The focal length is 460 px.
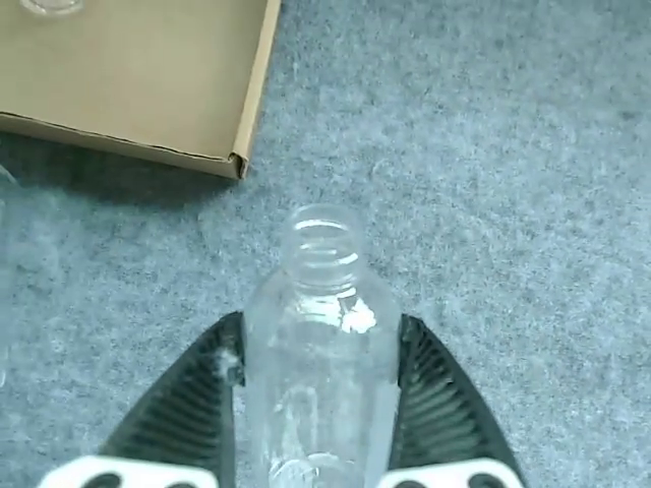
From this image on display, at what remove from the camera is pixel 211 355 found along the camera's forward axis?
10.3 cm

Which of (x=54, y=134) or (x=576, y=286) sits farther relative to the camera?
(x=576, y=286)

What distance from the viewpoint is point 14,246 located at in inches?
8.11

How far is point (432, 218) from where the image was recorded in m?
0.239

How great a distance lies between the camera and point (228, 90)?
8.93 inches

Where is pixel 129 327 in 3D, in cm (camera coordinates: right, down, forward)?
(-9.5, 3.8, 21.1)

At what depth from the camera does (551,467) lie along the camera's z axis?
0.778ft

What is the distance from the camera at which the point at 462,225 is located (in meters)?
0.241

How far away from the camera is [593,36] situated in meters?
0.267

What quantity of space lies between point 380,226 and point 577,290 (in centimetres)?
11.3

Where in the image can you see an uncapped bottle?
[326, 266]

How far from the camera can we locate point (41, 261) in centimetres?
20.7

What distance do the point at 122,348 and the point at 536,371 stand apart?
205mm

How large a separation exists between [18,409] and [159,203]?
0.355 ft

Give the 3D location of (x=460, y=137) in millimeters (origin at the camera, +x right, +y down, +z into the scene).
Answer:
(66, -57, 246)

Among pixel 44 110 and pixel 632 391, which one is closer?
pixel 44 110

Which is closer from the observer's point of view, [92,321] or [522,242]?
[92,321]
